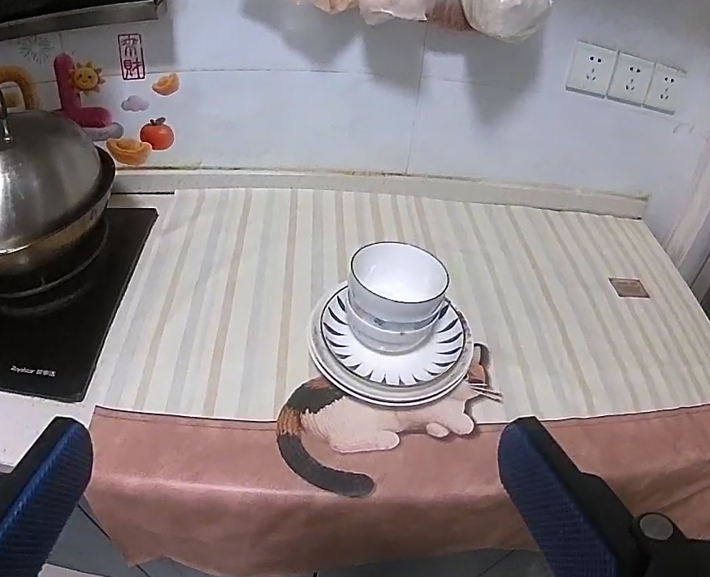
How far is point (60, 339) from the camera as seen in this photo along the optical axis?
1.973ft

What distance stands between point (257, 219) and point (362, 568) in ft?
2.21

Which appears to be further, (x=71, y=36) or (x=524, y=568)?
(x=524, y=568)

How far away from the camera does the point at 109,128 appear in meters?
0.80

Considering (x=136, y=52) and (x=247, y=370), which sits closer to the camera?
(x=247, y=370)

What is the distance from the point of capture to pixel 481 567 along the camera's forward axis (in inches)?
34.99

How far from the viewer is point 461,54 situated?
750 mm

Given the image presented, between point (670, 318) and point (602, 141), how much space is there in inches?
14.21

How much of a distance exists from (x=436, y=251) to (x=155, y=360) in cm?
47.4

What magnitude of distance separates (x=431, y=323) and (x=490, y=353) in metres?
0.14

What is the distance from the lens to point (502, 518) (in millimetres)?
552

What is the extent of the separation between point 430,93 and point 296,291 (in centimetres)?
40.5

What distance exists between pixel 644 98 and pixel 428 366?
27.07 inches

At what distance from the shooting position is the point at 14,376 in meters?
0.55

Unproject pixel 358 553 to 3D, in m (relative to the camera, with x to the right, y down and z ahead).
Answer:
(0.013, 0.339, 0.577)

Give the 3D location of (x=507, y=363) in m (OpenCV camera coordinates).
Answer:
(0.211, 0.103, 0.662)

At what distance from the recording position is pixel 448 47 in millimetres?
742

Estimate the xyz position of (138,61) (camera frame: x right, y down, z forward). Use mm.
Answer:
(-355, -382, 718)

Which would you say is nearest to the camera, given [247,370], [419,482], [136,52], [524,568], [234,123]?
[419,482]

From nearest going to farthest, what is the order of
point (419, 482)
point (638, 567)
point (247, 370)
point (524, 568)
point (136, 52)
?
point (638, 567) < point (419, 482) < point (247, 370) < point (136, 52) < point (524, 568)

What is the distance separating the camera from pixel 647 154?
0.89 meters

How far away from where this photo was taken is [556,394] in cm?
62.9

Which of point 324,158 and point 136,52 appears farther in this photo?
point 324,158
